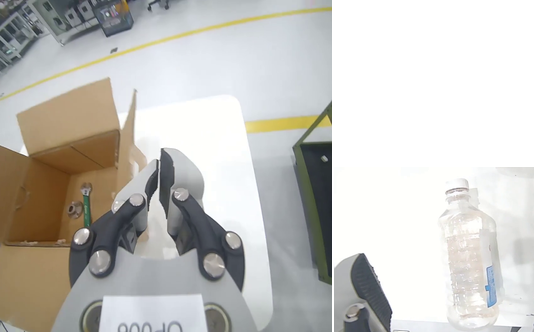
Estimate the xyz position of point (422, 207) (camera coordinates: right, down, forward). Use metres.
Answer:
(-0.018, -0.064, 0.274)

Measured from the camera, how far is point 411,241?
284 millimetres

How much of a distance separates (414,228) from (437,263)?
6.6 centimetres

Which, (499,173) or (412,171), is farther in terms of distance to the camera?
(412,171)

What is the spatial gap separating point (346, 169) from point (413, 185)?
5.32 inches

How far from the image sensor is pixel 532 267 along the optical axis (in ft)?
0.702

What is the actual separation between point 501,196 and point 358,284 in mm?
203

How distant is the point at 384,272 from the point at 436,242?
0.351 ft

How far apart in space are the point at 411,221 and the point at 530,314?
0.722 feet

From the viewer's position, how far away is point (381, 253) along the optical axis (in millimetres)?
307

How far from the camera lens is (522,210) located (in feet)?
0.711

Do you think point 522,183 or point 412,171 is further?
point 412,171

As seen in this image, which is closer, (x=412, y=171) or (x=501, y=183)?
(x=501, y=183)

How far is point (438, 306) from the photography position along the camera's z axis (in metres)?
0.269

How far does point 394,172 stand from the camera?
29.0cm

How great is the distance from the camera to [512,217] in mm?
222

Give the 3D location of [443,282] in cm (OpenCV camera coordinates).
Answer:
(1.5, 5.1, 26.5)

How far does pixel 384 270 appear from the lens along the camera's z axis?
12.07 inches

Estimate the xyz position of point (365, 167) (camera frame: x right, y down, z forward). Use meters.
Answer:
(-0.113, -0.135, 0.310)

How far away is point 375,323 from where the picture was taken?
0.284 ft
